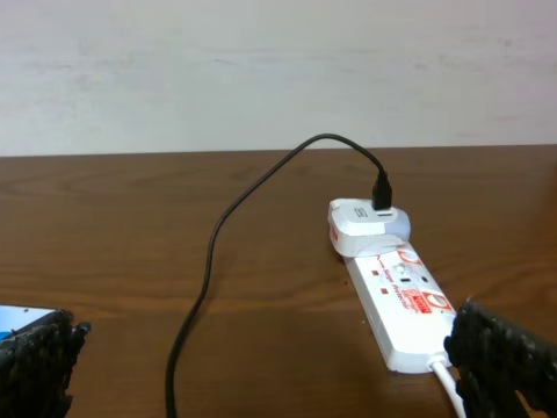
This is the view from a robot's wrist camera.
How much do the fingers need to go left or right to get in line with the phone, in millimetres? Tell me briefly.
206 mm left or so.
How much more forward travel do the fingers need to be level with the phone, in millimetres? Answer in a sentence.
It's 169 mm.
